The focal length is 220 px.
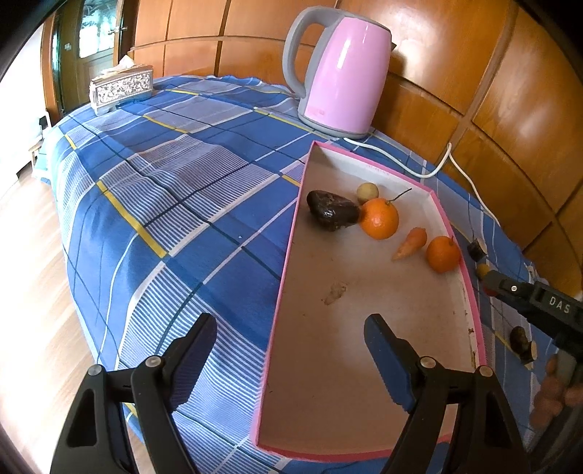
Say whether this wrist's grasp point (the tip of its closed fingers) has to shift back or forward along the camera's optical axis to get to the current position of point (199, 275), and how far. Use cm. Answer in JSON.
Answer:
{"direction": "forward", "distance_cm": 2.3}

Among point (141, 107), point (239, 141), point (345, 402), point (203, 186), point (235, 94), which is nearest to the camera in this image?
point (345, 402)

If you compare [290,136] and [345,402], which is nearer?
[345,402]

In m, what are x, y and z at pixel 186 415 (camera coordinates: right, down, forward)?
(-0.073, 0.115, 0.115)

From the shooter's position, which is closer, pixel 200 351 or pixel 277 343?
pixel 200 351

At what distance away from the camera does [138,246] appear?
155mm

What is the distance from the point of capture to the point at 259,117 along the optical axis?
0.35 meters

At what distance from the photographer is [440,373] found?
60 millimetres

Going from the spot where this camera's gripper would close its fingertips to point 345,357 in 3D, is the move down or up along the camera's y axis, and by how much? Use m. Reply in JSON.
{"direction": "down", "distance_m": 0.036}

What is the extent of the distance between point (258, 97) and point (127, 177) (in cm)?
40.1

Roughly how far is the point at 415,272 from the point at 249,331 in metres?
0.17

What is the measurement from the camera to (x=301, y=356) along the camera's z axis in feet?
0.44

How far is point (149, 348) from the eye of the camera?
13.1 centimetres

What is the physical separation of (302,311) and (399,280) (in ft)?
0.34

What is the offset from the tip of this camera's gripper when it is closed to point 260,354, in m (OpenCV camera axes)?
(-0.019, 0.032, 0.006)

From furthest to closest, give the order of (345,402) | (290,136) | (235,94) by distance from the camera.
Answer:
1. (235,94)
2. (290,136)
3. (345,402)

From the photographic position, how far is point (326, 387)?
125 millimetres

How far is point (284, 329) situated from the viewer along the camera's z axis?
0.14 meters

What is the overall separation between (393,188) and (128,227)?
1.063 feet

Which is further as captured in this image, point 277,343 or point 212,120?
point 212,120

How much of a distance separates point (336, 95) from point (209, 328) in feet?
1.27

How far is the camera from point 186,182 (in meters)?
0.21

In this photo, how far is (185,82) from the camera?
1.636 ft

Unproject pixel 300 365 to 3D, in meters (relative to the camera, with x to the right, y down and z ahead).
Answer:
(0.007, 0.071, 0.130)

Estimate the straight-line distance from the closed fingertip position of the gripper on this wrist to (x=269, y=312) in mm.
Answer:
25

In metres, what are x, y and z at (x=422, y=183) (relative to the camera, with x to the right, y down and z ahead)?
(0.250, -0.133, 0.352)

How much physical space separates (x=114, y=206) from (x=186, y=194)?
81 mm
